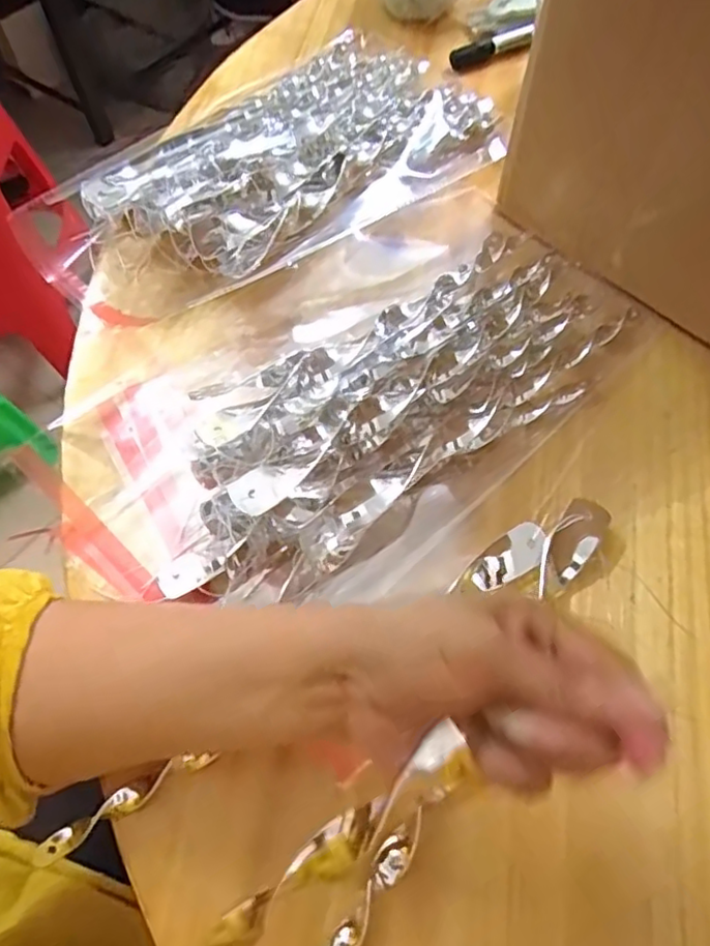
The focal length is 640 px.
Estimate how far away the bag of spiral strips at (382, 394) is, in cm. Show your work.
Endpoints: (76, 497), (635, 314)
Real span: about 36.6 cm
Span in pixels = sqrt((635 - 76)^2 + (497 - 314)^2) = 588 px
Depth = focal length * real span / span in pixels = 640 * 36.6 / 588 = 39.8 cm
